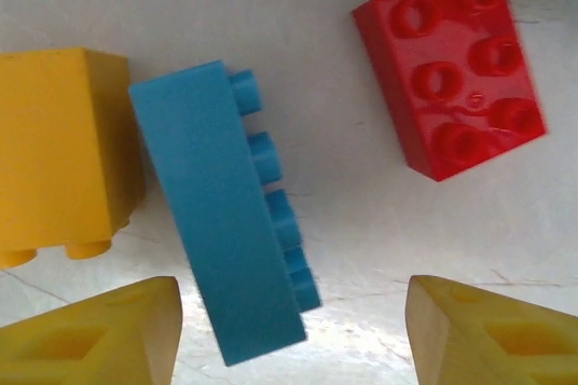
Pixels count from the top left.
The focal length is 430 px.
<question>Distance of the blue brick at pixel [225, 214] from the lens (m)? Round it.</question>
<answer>That's 0.09 m.</answer>
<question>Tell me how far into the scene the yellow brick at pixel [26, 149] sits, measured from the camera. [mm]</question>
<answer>The depth is 80 mm.</answer>
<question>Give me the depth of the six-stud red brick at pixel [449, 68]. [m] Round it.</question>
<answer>The depth is 0.10 m.</answer>
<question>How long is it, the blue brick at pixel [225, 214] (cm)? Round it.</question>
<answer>Somewhere around 6 cm.</answer>
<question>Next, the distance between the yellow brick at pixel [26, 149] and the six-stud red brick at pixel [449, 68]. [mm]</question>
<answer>My estimate is 92 mm.</answer>
